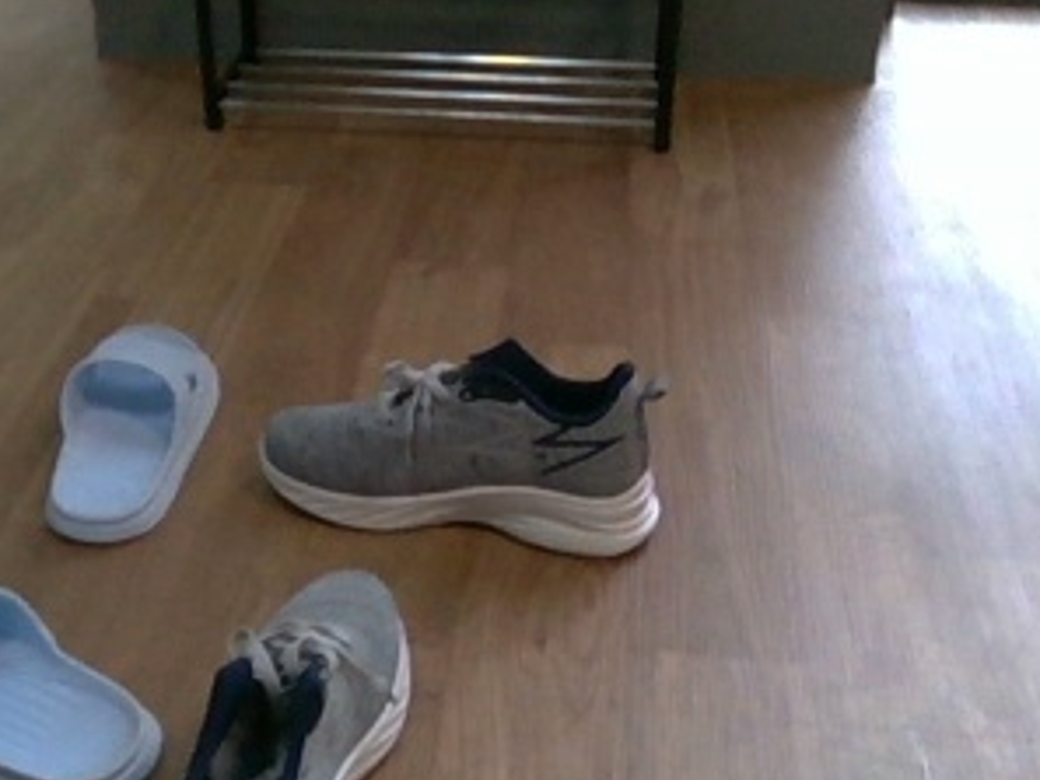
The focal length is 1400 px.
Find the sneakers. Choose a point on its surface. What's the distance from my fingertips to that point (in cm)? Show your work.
Where the fingertips would meet: at (531, 735), depth ≈ 10.0 cm
Sneakers: at (467, 445), depth ≈ 88.2 cm
Ahead = object depth - fingertip depth = 88.2 - 10.0 = 78.2 cm
Right of the fingertips ≈ 2.1 cm
Down from the fingertips ≈ -0.8 cm
Distance = √(ahead² + right² + down²) = √(78.2² + 2.1² + (-0.8)²) = 78.2 cm
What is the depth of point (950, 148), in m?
1.50
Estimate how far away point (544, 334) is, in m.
1.15
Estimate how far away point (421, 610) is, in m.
0.85
